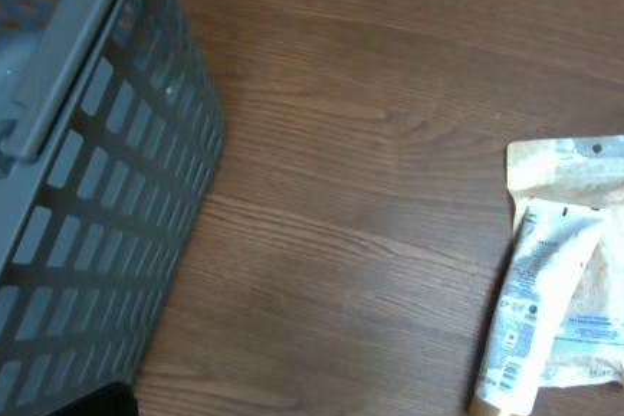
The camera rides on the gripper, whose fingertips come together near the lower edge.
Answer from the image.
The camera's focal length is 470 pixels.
**Question:** The grey plastic lattice basket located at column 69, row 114 - up or down from the gripper's centerline in the wrist image?
**Answer:** For the fingers to point right at the grey plastic lattice basket, the wrist-cam view says move up.

**Question:** Do I correct left or right to get aligned with the grey plastic lattice basket?
**Answer:** The grey plastic lattice basket lies to the gripper's left.

**Question:** How deep is the grey plastic lattice basket relative to the fingertips, in the gripper's pointing direction in inches?
**Answer:** The remaining forward travel before the fingers are even with the grey plastic lattice basket is 4.8 inches.

